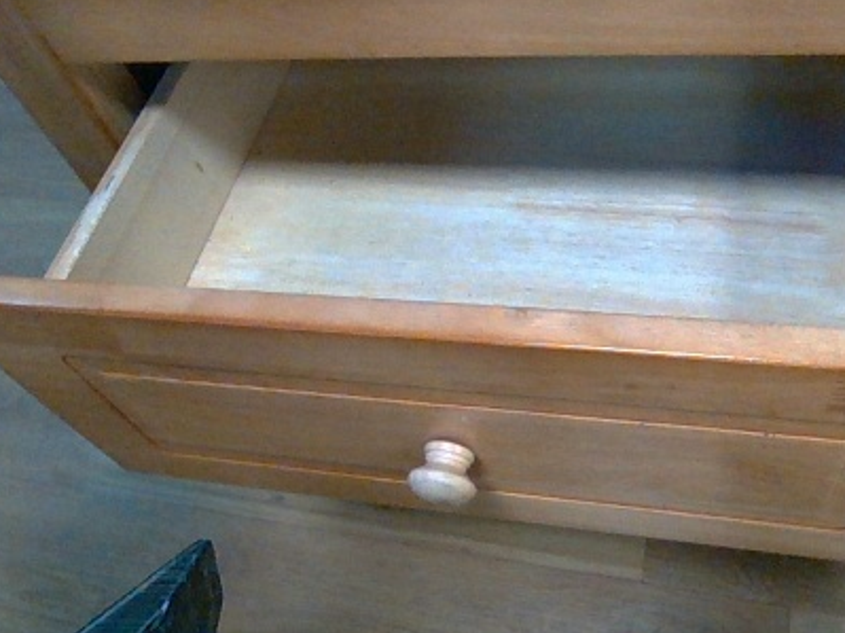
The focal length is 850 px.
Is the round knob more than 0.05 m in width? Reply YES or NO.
NO

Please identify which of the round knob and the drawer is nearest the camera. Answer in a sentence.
Between the round knob and the drawer, the one that comes first in depth is the drawer.

